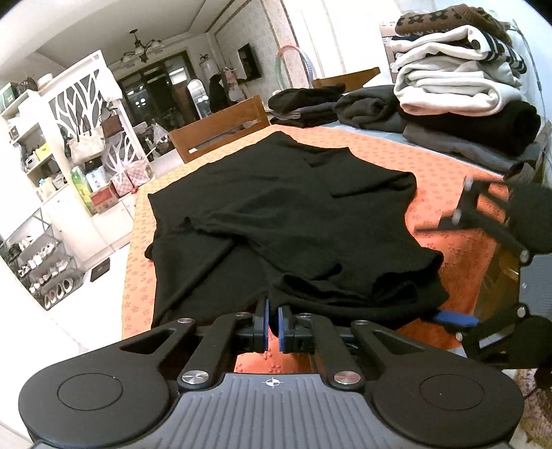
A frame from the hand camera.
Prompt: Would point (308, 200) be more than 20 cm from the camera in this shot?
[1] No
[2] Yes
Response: [2]

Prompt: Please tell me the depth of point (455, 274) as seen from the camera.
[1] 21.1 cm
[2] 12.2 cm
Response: [1]

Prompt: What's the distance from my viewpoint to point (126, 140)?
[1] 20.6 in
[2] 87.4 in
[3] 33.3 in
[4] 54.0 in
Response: [2]

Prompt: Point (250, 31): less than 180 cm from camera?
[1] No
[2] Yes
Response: [1]

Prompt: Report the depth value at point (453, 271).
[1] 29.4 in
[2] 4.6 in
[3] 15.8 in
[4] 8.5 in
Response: [4]

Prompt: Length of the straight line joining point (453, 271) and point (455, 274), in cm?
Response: 0.5 cm.

